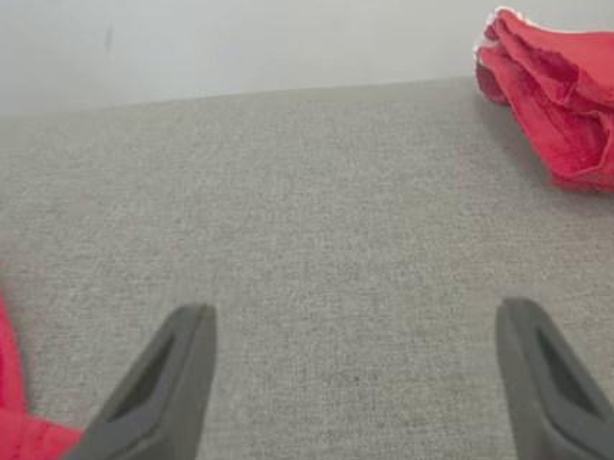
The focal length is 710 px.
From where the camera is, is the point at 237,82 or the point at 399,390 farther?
the point at 237,82

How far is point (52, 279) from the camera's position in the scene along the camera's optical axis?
26.8 centimetres

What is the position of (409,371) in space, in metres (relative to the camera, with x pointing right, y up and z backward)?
(0.032, -0.043, -0.210)

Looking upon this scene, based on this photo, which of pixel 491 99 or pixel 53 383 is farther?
pixel 491 99

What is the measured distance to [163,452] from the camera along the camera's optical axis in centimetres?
8.5

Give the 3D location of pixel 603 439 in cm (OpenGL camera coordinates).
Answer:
(3.5, -2.4, -7.7)

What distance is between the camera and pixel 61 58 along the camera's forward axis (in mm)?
597

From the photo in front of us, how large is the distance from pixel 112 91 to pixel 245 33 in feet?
0.396

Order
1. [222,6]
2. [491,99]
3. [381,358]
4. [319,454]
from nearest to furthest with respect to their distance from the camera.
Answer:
[319,454], [381,358], [491,99], [222,6]

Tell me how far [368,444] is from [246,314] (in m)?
0.070

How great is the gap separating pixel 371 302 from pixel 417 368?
0.035m

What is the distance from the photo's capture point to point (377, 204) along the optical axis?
29.2 centimetres

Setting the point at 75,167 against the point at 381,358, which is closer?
the point at 381,358

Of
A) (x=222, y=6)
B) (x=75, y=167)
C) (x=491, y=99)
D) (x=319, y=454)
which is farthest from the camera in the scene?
(x=222, y=6)

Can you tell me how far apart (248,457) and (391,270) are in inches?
3.60

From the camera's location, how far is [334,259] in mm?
262

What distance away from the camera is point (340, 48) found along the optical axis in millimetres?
584

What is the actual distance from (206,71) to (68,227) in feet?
1.070

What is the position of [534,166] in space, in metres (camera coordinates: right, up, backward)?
(0.103, 0.029, -0.311)

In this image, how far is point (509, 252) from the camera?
0.836 ft

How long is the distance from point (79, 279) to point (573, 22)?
0.464 meters

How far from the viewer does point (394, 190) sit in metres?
0.302

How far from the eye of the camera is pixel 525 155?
1.049ft
